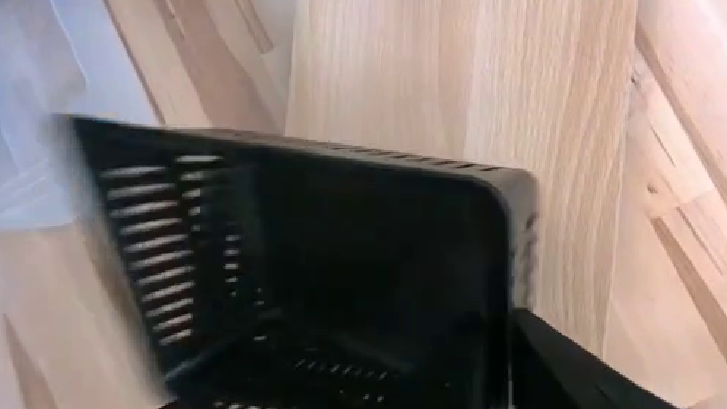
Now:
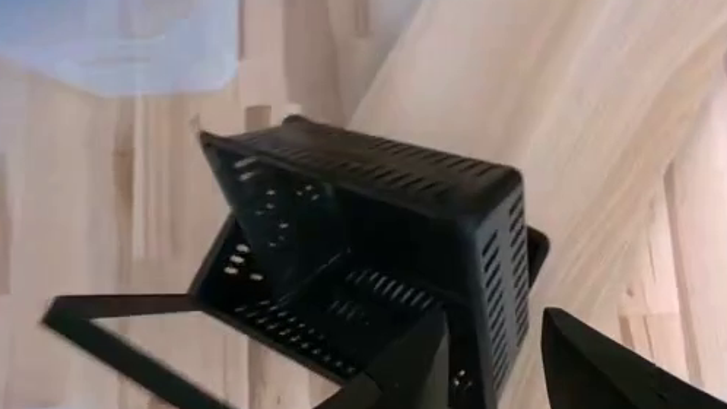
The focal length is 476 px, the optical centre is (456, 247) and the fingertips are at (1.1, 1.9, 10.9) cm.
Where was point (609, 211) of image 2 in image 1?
[588, 113]
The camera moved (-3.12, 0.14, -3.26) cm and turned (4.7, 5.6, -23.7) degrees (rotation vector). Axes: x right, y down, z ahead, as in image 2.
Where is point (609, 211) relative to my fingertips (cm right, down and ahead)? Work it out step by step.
Match in image 1: (588, 113)
Lens distortion: small
With the camera's turn undone = (588, 113) rotated by (-4.7, -5.6, 23.7) degrees = (572, 208)
Shift in x = 572 - 609 = -37 px
Pixels from centre = 572 - 456 = 116 px
Depth = (focal length * move right - pixels from centre * move ahead) / shift = (476 * (-3.12) - 116 * (-3.26)) / (-37) = (-1485.12 - (-378.16)) / (-37) = -1106.96 / (-37) = 29.9 cm
Right of the camera = (x - centre x) * depth / focal length = (609 - 456) * 29.9 / 476 = 9.6 cm
Down from the camera = (y - centre y) * depth / focal length = (211 - 247) * 29.9 / 476 = -2.3 cm
Offset = (right, down, depth) - fingertips = (9.6, -2.3, 29.9) - (1.1, 1.9, 10.9) = (8.5, -4.2, 19.0) cm
If I closed now, would that point be between the fingertips? no
